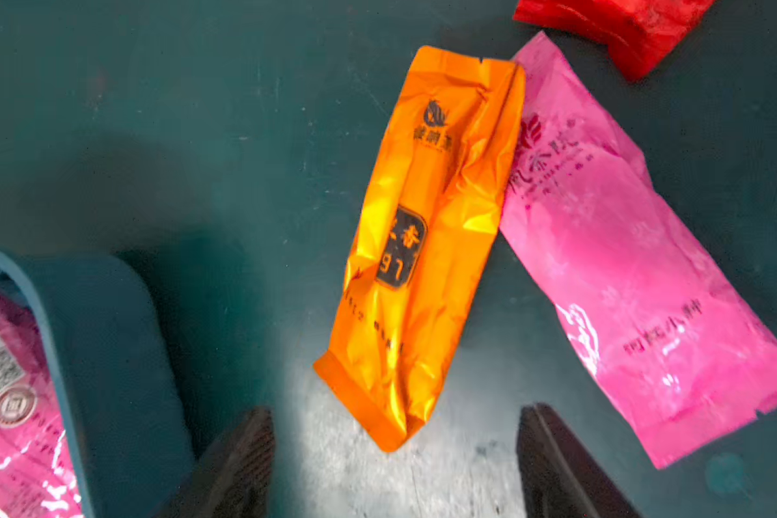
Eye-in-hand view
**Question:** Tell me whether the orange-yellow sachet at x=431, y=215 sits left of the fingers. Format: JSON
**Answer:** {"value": false}

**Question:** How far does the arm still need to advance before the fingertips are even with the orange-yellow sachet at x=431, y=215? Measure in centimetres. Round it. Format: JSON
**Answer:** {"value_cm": 8}

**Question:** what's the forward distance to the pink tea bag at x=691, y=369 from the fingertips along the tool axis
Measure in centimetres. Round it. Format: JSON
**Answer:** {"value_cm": 4}

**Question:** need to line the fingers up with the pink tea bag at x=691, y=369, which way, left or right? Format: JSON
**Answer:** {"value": "right"}

